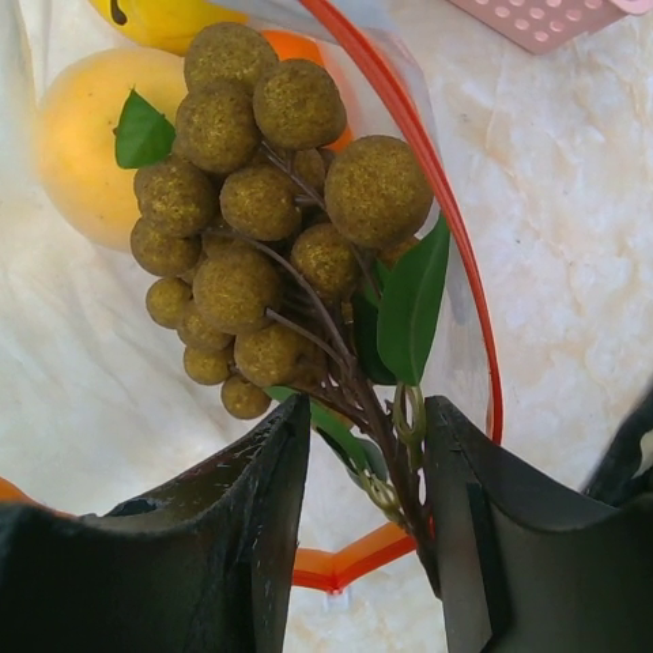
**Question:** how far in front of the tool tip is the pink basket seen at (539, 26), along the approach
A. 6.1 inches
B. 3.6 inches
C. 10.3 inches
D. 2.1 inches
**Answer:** C

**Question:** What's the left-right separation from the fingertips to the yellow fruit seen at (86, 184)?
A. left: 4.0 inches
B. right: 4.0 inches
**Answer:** A

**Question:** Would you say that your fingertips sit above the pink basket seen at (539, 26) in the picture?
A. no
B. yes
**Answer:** A

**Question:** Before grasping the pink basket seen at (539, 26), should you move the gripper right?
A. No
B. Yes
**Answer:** B

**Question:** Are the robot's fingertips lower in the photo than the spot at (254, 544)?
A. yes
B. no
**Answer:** B

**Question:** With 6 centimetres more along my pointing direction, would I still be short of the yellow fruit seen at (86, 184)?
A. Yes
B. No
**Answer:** A

